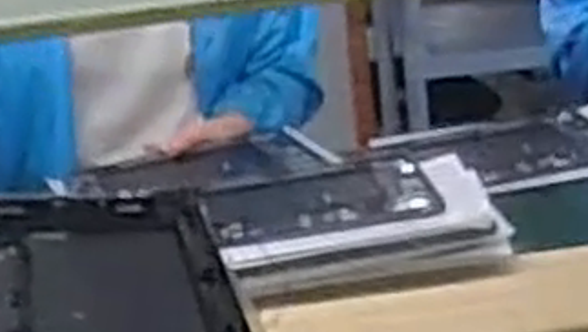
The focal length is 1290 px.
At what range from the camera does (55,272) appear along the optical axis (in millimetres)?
752

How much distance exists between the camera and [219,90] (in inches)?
61.15

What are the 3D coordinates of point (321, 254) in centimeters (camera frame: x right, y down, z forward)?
(2.1, 6.9, 100.5)

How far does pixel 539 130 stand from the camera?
135.0 cm

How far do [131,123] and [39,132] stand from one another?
12.1 cm

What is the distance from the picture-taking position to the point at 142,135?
1.54 m

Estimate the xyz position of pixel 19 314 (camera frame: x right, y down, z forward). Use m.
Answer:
(-0.144, 0.078, 0.690)

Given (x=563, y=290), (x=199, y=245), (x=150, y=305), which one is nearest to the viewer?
(x=150, y=305)

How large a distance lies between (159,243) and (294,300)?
7.39 inches

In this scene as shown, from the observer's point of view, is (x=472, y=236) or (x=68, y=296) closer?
(x=68, y=296)

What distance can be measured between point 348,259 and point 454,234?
9.1 centimetres

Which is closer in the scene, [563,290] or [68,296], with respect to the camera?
[68,296]

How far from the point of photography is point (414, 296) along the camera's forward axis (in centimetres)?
96.5

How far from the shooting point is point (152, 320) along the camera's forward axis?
0.69 meters

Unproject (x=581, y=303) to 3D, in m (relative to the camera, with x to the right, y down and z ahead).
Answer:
(0.211, 0.101, 0.934)

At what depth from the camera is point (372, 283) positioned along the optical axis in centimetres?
97.9

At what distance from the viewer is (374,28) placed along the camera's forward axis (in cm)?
281.3

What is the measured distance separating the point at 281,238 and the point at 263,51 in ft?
1.97

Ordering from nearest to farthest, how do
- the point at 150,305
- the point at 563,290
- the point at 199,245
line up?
1. the point at 150,305
2. the point at 199,245
3. the point at 563,290

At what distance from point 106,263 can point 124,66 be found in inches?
31.11

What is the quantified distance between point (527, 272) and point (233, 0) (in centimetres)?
71.6

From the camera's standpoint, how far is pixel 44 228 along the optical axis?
0.81 m

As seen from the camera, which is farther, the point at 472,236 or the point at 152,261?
the point at 472,236
